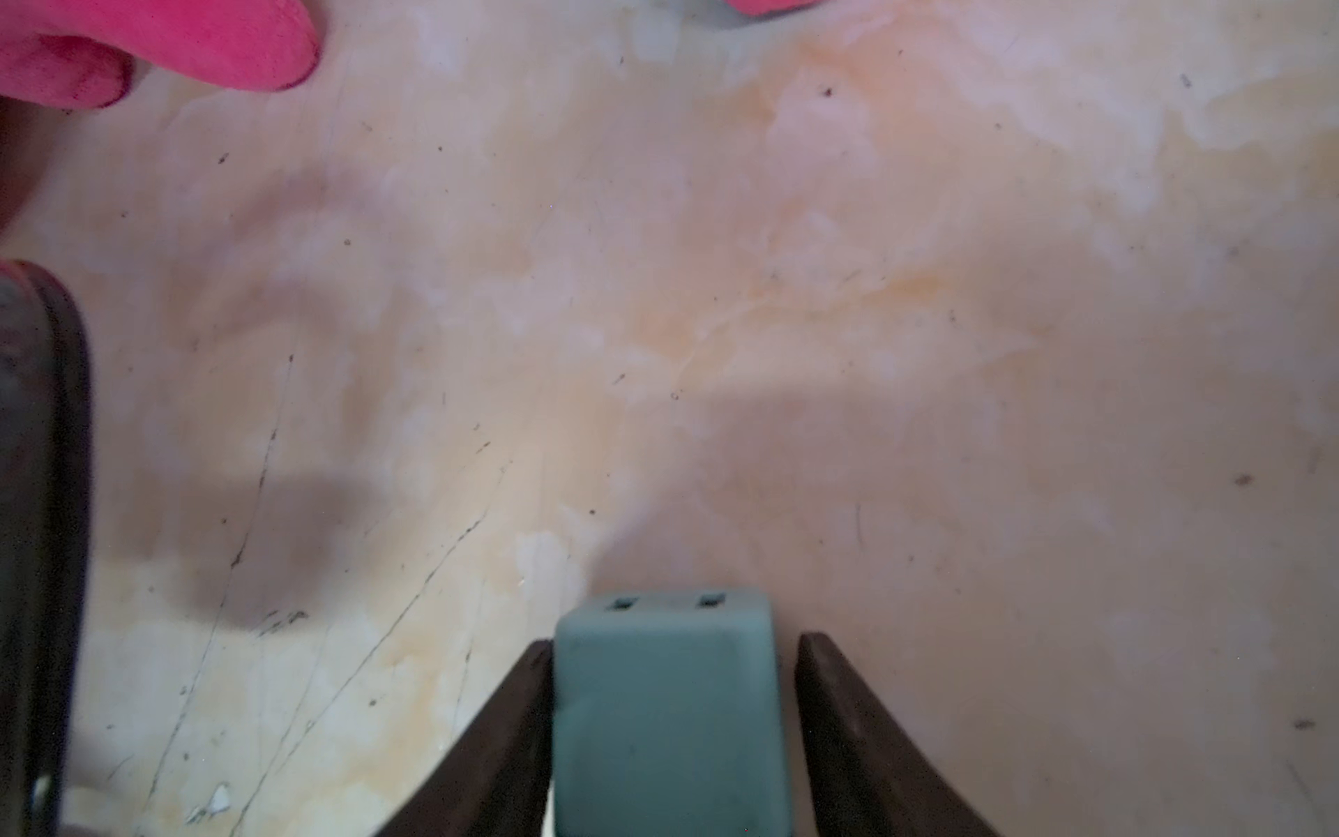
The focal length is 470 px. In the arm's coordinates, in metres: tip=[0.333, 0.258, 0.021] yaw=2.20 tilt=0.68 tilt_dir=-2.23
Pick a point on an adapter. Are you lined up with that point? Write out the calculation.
Adapter: pixel (667, 711)
Where the gripper would land if it went straight down: (676, 679)
Gap right in the picture ≈ 0.002 m
Gap up in the picture ≈ 0.001 m
Picture right, in the arm's axes = (cos(yaw), sin(yaw)) = (cos(2.20), sin(2.20)) = (-0.589, 0.808)
Picture up, in the arm's axes = (-sin(yaw), cos(yaw)) = (-0.808, -0.589)
Move = gap right × picture right + gap up × picture up = 0.002 × (-0.589, 0.808) + 0.001 × (-0.808, -0.589) = (-0.002, 0.001) m
Target = tip + move = (0.333, 0.258) + (-0.002, 0.001) = (0.331, 0.259) m
Length of the move = √((-0.002)² + 0.001²) = 0.002 m
Lined up (within 0.02 m)? 0.002 < 0.02, so yes
